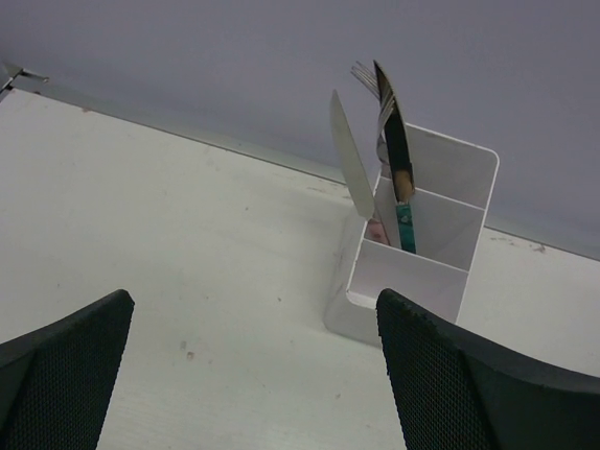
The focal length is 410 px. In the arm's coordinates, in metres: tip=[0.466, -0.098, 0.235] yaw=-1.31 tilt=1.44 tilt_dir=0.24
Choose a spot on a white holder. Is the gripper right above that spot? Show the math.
White holder: at (455, 171)
Spot straight below the gripper: (219, 435)
Error right in the picture: about 0.190 m
Error up in the picture: about 0.200 m
Picture right, in the arm's axes = (cos(yaw), sin(yaw)) = (cos(-1.31), sin(-1.31)) = (0.258, -0.966)
Picture up, in the arm's axes = (-sin(yaw), cos(yaw)) = (0.966, 0.258)
Move = error right * picture right + error up * picture up = 0.190 * (0.258, -0.966) + 0.200 * (0.966, 0.258) = (0.242, -0.132) m
New position = tip + move = (0.466, -0.098) + (0.242, -0.132) = (0.708, -0.230) m
Length of the move = sqrt(0.242^2 + (-0.132)^2) = 0.276 m
Lined up (within 0.02 m)? 0.276 >= 0.02, so no
